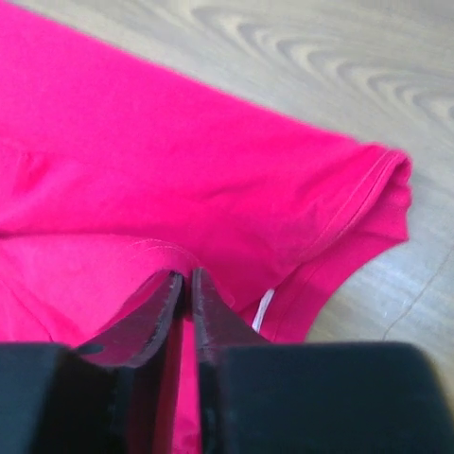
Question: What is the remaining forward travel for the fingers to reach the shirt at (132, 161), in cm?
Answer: Roughly 12 cm.

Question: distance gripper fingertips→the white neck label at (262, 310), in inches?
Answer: The white neck label at (262, 310) is 4 in away.

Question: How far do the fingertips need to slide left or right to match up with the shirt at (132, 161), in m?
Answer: Just about 0.04 m left.

